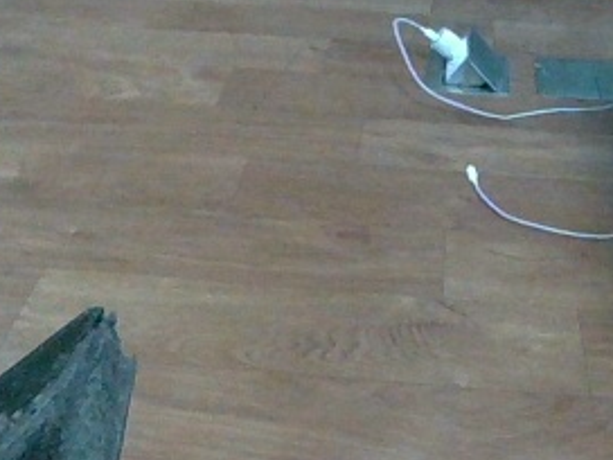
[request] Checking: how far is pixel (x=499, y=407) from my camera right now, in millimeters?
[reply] about 804 millimeters
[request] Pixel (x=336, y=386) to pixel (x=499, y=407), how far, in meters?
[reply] about 0.148 meters
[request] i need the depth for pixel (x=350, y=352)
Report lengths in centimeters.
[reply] about 86.7 centimeters
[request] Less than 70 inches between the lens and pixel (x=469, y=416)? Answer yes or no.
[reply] yes
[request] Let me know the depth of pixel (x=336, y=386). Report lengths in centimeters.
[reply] about 83.3 centimeters
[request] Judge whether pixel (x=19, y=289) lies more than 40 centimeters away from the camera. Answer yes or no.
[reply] yes
